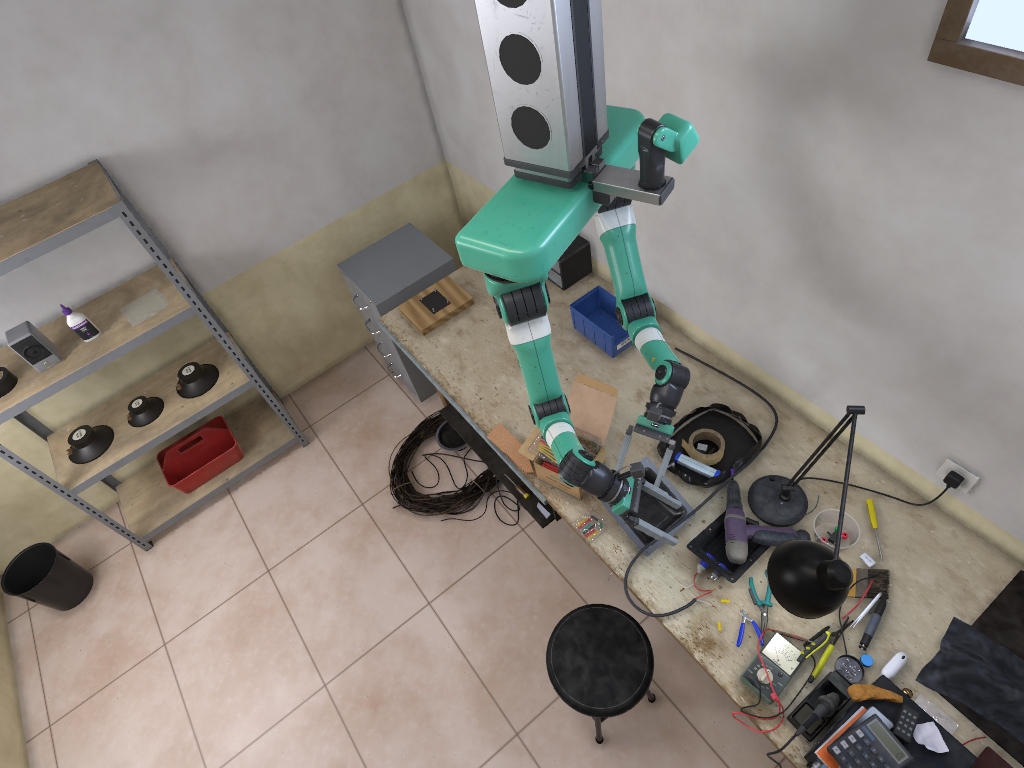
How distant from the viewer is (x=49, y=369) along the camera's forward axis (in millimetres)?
2313

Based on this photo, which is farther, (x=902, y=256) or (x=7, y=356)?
(x=7, y=356)

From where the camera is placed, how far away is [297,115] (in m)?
2.631

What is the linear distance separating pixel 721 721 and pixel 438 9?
2.842m

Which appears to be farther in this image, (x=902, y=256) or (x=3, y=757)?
(x=3, y=757)

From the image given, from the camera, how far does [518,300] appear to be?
123.5 cm

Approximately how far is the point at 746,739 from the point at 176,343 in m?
2.864

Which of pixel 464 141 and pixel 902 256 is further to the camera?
pixel 464 141

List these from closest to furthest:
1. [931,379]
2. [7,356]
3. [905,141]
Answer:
1. [905,141]
2. [931,379]
3. [7,356]

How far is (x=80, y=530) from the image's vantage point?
3112 mm

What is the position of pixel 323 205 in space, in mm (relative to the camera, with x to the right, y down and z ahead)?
(-898, -851, 2937)

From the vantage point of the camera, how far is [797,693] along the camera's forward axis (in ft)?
5.024

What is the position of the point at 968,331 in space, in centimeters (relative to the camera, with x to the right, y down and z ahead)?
(101.8, -11.7, 137.5)

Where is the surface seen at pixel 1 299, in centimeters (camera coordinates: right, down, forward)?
(-195.7, -32.4, 236.2)

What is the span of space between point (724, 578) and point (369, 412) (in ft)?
6.857

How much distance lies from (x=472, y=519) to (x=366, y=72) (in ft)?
6.667

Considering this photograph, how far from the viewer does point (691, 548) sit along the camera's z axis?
67.50 inches

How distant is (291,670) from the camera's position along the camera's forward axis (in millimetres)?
2498

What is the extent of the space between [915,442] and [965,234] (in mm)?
658

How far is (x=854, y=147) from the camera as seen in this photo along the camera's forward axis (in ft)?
4.415

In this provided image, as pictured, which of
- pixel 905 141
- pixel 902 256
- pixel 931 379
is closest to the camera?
pixel 905 141

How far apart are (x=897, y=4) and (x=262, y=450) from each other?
2.972m

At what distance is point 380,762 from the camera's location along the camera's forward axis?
223.8 centimetres
